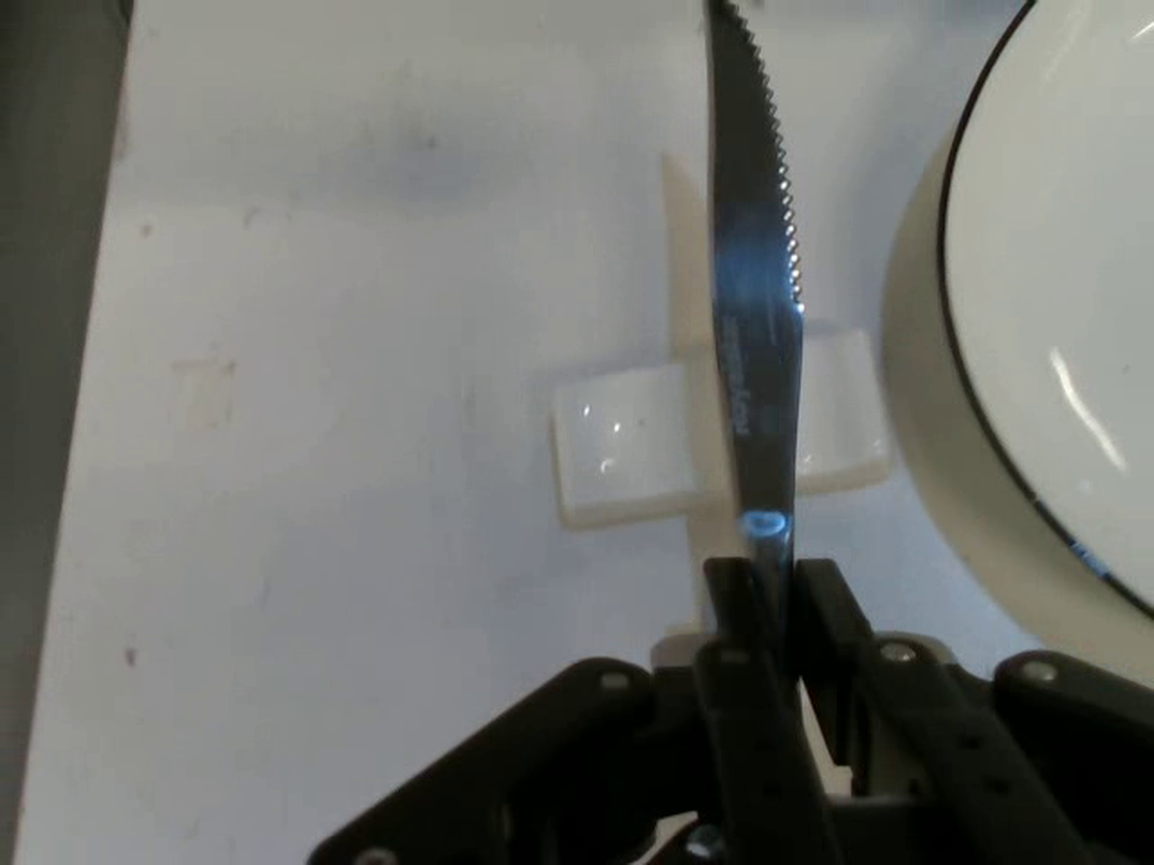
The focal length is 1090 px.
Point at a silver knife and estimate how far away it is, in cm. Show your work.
Pixel: (754, 244)
Edge pixels: (713, 310), (801, 308)
Size in the image = sqrt((801 - 713)**2 + (310 - 308)**2) = 88 px
Actual size ~ 1.4 cm
Depth = focal length * actual size / size in the image = 1090 * 1.4 / 88 = 17.3 cm
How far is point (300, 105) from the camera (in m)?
0.312
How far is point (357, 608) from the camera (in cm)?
27.0
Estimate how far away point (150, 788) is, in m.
0.270
